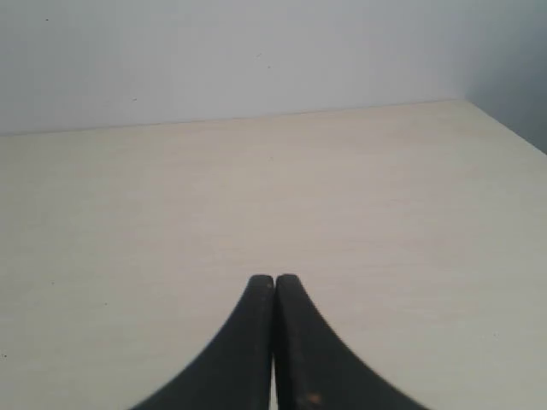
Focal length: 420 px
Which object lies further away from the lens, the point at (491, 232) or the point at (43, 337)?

The point at (491, 232) is farther.

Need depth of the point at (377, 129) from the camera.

Roughly 61.5 centimetres.

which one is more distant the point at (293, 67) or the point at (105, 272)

The point at (293, 67) is deeper.

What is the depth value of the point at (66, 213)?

The point at (66, 213) sits about 46.5 centimetres away.

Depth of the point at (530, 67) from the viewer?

Approximately 67.7 centimetres.

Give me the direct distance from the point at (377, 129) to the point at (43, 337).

Straight line: 48.1 centimetres.

